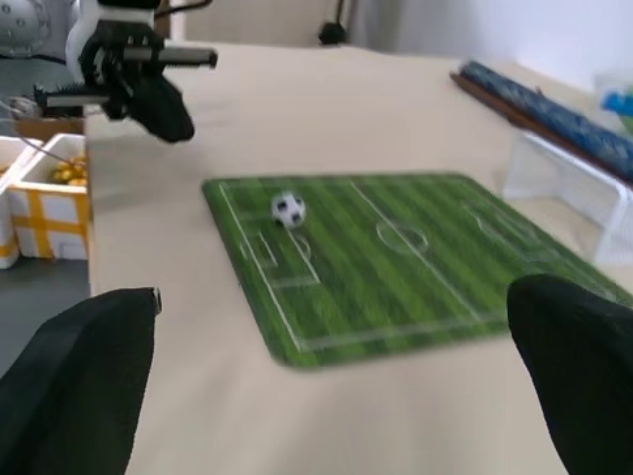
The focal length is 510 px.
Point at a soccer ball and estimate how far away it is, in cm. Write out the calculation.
Pixel: (287, 206)
Opposite edges: (271, 201), (304, 218)
Apparent size = √((304 - 271)² + (218 - 201)²) = 37 px
Physical size ≈ 2.4 cm
Distance from the camera = focal length × physical size / apparent size = 510 × 2.4 / 37 = 33.1 cm
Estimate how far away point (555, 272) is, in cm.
33.5
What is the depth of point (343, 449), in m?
0.199
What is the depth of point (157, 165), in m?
0.394
